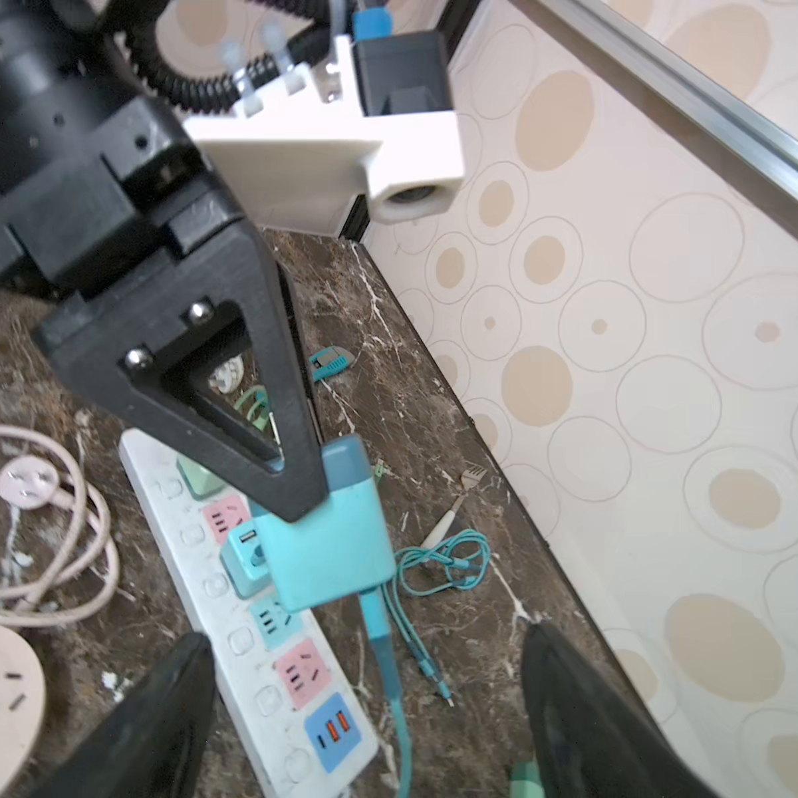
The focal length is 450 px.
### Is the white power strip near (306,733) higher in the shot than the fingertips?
No

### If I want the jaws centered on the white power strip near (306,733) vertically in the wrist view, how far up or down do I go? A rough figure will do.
Down by 250 mm

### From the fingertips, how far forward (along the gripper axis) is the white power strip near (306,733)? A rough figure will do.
118 mm

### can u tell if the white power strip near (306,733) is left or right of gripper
Left

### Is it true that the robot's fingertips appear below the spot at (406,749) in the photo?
No

